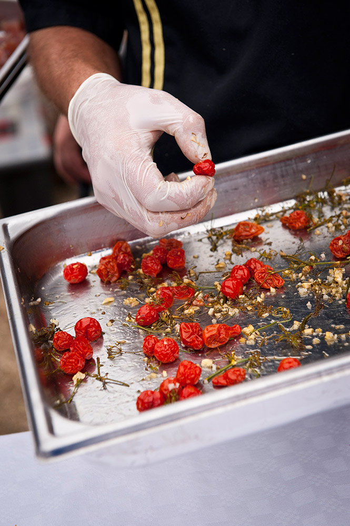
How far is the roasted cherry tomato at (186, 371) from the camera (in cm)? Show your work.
Edge pixels: (184, 360), (184, 386)
Physical span ≈ 2.1 cm
Apparent span = 386 - 360 = 26 px
Focal length ≈ 940 px
Distance = focal length · physical span / apparent span = 940 · 2.1 / 26 = 75.9 cm
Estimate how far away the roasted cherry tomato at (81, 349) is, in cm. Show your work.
Edge pixels: (71, 343), (92, 355)
Physical span ≈ 2.1 cm
Apparent span = √((92 - 71)² + (355 - 343)²) = 24 px
Distance = focal length · physical span / apparent span = 940 · 2.1 / 24 = 82.2 cm
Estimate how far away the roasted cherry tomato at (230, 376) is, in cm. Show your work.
Edge pixels: (212, 382), (245, 372)
Physical span ≈ 2.9 cm
Apparent span = √((245 - 212)² + (382 - 372)²) = 34 px
Distance = focal length · physical span / apparent span = 940 · 2.9 / 34 = 80.2 cm
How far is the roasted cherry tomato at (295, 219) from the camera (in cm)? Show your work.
Edge pixels: (280, 220), (310, 220)
Physical span ≈ 3.0 cm
Apparent span = 310 - 280 = 30 px
Distance = focal length · physical span / apparent span = 940 · 3.0 / 30 = 94.0 cm
